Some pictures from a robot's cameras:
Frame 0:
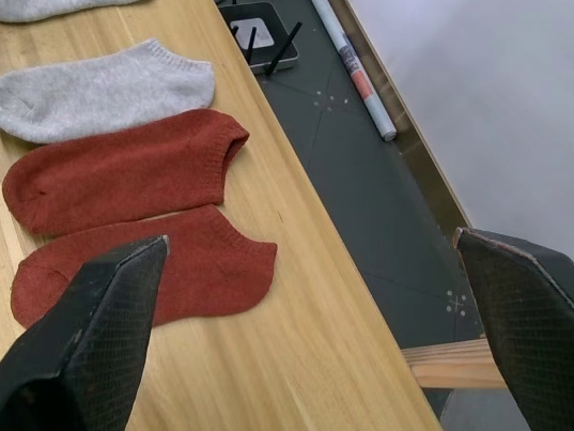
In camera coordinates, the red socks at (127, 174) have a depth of 13.5 in.
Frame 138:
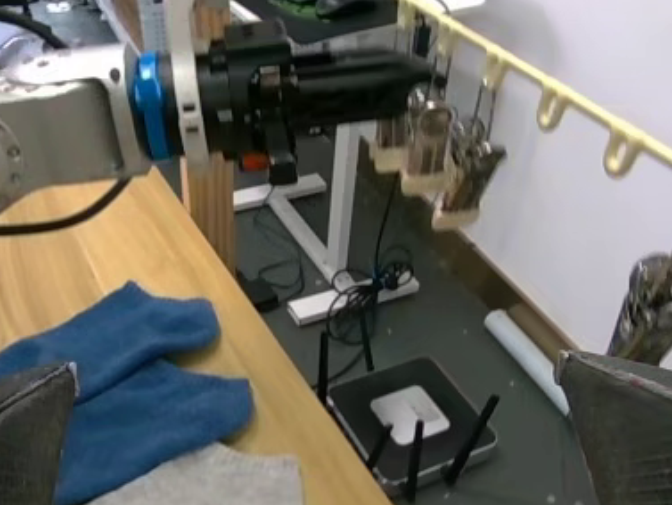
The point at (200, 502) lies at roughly 16.0 in from the camera.
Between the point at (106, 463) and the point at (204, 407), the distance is 3.0 in.
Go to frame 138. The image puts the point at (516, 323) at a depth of 57.9 in.
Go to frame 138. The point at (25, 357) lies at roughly 18.6 in from the camera.
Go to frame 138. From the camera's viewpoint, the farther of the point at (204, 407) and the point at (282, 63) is the point at (204, 407).
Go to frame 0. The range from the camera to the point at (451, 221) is 49.9 in.
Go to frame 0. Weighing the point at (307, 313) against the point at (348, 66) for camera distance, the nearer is the point at (307, 313).
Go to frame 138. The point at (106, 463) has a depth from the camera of 16.3 in.
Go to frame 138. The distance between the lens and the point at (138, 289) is 21.4 in.
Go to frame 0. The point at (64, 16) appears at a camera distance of 15.4 in.
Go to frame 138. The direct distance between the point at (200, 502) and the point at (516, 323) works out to 45.5 in.
